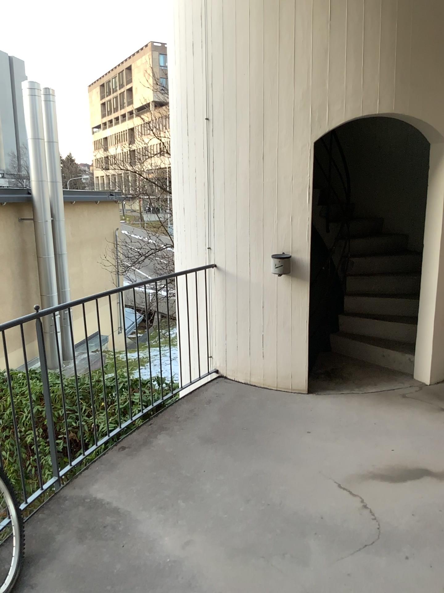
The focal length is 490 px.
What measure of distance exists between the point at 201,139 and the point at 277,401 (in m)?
2.27

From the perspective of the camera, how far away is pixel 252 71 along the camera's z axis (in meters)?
3.74

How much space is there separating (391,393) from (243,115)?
2.52 m

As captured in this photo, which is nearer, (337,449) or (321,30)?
(337,449)

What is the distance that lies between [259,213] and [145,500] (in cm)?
228

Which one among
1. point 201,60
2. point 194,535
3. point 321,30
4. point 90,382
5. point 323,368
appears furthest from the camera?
point 323,368

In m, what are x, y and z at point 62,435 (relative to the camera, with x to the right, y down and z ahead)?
(-0.92, 0.84, 2.83)

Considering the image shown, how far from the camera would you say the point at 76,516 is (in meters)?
2.49

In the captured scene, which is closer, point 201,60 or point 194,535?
point 194,535

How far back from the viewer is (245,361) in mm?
4223

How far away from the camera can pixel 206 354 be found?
15.2 ft

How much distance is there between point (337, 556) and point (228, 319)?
228 centimetres

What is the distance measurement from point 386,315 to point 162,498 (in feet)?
10.2

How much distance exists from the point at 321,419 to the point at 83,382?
1711 mm

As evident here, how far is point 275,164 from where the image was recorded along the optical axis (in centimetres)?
379

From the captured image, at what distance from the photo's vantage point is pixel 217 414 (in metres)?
3.65

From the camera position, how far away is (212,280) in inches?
171

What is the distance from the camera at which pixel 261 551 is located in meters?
2.24

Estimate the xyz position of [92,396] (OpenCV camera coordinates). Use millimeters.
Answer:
(-811, 668, 3092)

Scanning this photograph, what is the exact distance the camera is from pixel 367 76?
3.56 meters

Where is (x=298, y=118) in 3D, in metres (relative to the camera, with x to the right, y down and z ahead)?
(0.58, -1.28, 3.66)

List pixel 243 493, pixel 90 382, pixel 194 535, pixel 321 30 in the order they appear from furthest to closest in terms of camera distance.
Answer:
pixel 321 30 → pixel 90 382 → pixel 243 493 → pixel 194 535

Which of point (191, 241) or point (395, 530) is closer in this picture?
point (395, 530)
